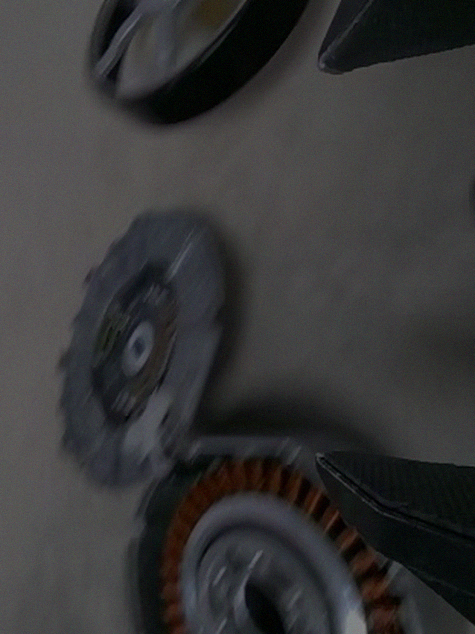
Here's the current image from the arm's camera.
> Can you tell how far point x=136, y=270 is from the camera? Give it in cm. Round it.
21
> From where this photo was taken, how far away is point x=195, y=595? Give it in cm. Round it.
15
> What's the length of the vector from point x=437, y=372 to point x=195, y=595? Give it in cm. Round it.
8
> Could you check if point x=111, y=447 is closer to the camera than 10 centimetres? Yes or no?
no
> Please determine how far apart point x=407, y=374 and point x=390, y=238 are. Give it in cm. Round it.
4
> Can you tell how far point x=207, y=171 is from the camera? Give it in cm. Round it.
21
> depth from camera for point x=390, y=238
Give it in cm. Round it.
15
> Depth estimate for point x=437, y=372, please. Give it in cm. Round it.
14
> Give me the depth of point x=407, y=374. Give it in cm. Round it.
15
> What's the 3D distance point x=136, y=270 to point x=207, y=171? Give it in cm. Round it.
4
